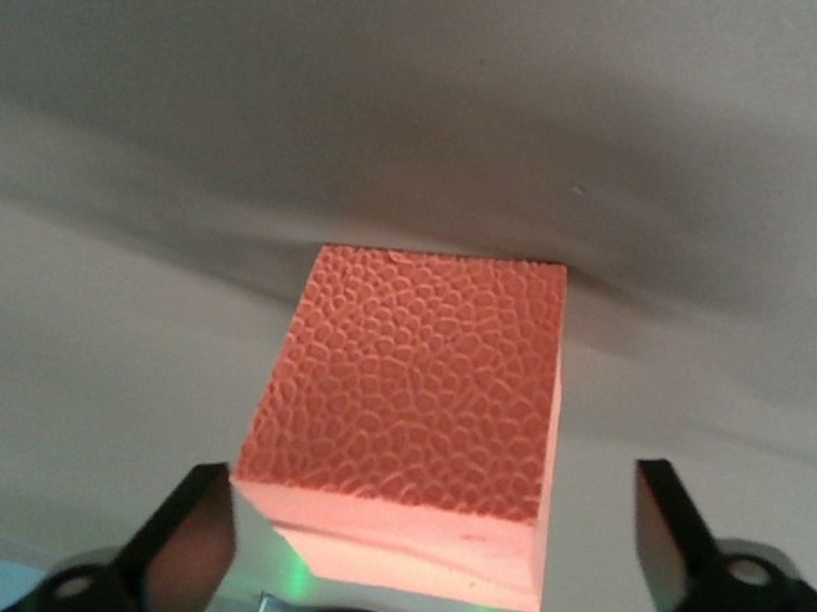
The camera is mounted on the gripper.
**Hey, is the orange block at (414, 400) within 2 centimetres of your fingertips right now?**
No

